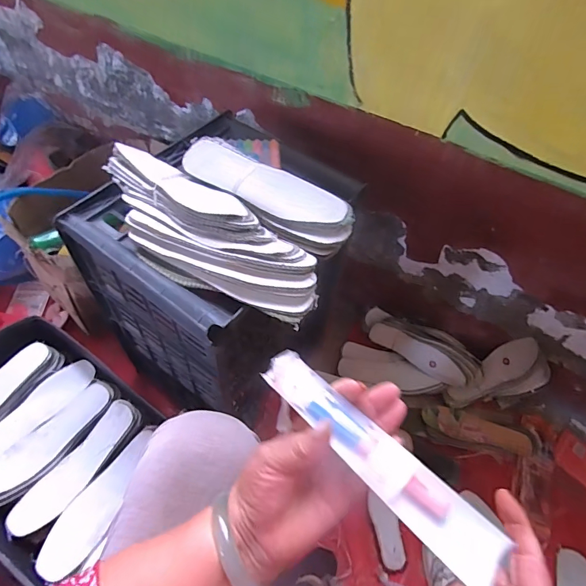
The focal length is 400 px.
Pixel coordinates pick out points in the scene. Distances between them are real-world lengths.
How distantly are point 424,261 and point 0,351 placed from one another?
817mm

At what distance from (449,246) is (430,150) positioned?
0.20 metres

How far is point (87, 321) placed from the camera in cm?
87.6

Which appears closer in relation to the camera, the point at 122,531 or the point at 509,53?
the point at 122,531

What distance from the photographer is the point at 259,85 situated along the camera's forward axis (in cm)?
72.0

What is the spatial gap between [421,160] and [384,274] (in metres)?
0.30

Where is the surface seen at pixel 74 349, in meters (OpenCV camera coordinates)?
(-0.419, 0.109, 0.770)

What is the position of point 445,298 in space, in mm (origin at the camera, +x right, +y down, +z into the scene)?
(324, 11, 862)

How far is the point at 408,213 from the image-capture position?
0.76 meters

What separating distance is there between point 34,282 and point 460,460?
1063mm

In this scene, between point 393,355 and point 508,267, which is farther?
point 393,355

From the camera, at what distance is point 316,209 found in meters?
0.51

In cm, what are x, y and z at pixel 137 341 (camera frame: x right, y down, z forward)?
(-28.4, 8.8, 73.3)

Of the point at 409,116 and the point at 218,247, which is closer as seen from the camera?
the point at 218,247

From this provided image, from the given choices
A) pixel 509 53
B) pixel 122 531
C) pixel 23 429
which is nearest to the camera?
pixel 122 531

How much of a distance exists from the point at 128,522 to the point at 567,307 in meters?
0.77

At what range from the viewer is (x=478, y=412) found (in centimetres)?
90.9

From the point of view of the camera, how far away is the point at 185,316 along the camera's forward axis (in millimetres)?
447

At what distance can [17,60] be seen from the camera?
1015 millimetres

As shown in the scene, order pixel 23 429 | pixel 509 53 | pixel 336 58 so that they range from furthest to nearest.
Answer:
pixel 23 429
pixel 336 58
pixel 509 53

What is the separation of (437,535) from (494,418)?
2.431 feet

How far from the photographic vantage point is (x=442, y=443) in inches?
33.16

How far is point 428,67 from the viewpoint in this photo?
22.30 inches
